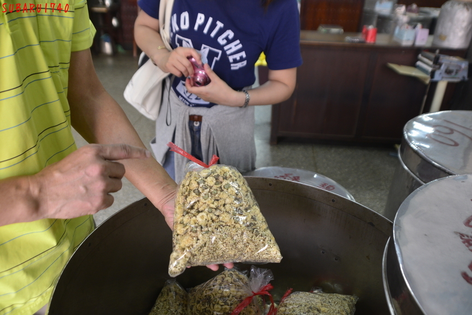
Query: Looking at this photo, what's the depth of the wooden counter? Tell me briefly.
Result: Roughly 8.1 ft from the viewpoint.
Query: Which object has the greater depth, the point at 468,93 or the round metal lid at 302,178? Tell me briefly.
Result: The point at 468,93.
Query: What is the depth value of the point at 245,137? Tell me briefly.
Result: Somewhere near 4.5 ft.
Query: I need to know: is the point at 124,240 over 2.3 ft from the camera?
Result: yep
Query: If I'm looking through this camera, how far away is the point at 311,196? Tell me briefly.
Result: I'd say 3.3 ft.
Query: Distance from the wooden counter at 351,91 to the round metal lid at 302,178? Tell me briefly.
Result: Best guess: 4.0 ft.
